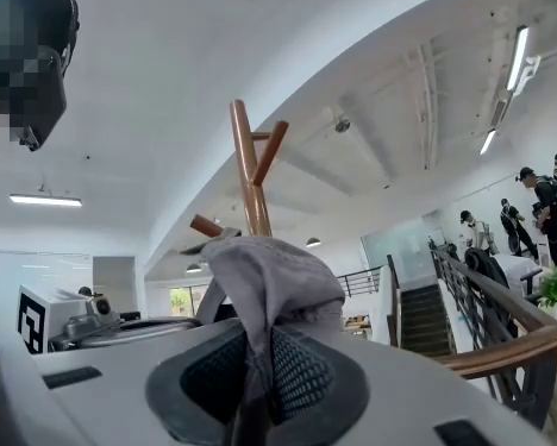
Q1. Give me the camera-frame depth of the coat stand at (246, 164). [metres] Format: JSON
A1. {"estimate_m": 0.26}

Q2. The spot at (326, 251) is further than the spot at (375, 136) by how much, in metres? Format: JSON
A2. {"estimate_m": 2.92}

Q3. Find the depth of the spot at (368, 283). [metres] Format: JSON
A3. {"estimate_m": 4.89}

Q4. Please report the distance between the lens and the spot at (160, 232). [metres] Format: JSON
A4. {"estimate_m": 2.30}

